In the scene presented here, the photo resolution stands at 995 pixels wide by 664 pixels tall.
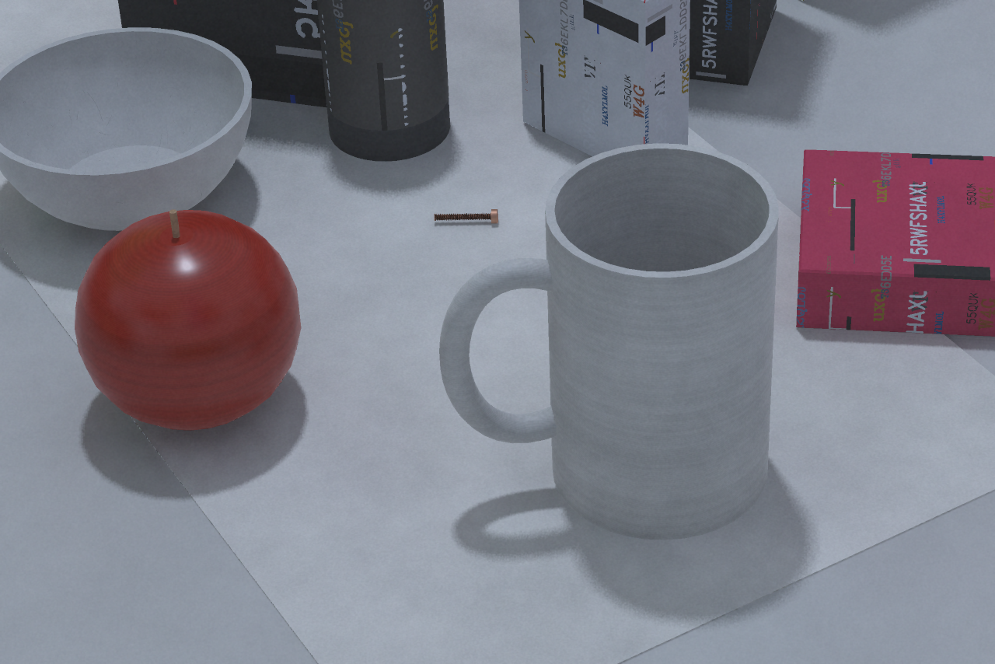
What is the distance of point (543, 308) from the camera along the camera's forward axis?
0.922 m

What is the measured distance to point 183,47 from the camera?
39.36 inches

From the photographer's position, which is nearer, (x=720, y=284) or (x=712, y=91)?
(x=720, y=284)

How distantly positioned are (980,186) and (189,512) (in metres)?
0.321

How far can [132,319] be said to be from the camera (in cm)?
82.8

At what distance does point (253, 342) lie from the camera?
0.836 m

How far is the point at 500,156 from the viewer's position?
1003mm

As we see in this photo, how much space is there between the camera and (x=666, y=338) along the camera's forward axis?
76.8cm

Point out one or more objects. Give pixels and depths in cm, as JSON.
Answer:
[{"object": "bolt", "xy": [469, 216], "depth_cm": 96.4}]

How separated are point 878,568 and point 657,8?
24.9 centimetres

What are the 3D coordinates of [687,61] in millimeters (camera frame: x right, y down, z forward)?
(74, -106, 969)

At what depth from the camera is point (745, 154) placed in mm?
999

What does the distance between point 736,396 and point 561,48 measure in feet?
0.775

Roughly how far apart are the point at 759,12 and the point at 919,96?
76 millimetres

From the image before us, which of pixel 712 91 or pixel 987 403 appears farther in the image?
pixel 712 91

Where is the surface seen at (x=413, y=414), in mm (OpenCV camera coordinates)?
(-30, 29, 876)

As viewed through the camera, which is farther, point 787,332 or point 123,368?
point 787,332

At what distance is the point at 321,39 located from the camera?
0.989m
